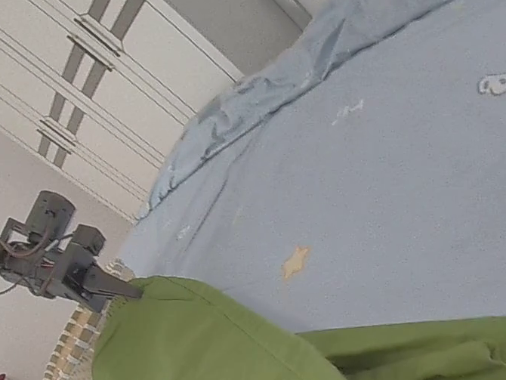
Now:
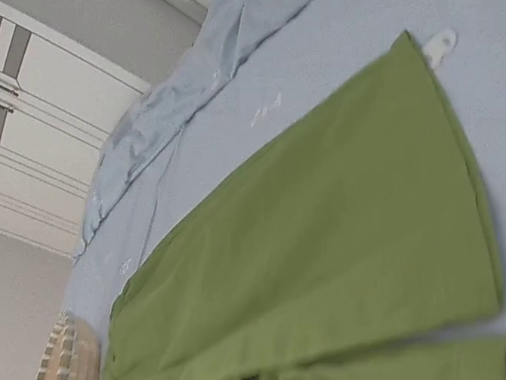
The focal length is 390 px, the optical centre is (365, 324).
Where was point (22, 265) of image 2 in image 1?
[85, 217]
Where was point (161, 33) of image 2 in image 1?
[266, 31]
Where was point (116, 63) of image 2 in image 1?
[218, 49]
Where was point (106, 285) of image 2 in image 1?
[160, 247]
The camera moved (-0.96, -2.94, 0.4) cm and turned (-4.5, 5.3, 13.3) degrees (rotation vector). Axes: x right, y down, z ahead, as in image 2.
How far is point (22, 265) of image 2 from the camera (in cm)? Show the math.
Same point in image 1: (85, 217)
Lens distortion: too large to triangulate
Estimated depth ≈ 199.7 cm
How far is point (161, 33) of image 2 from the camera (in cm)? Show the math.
Same point in image 1: (266, 31)
Lens distortion: too large to triangulate
Estimated depth ≈ 117.5 cm
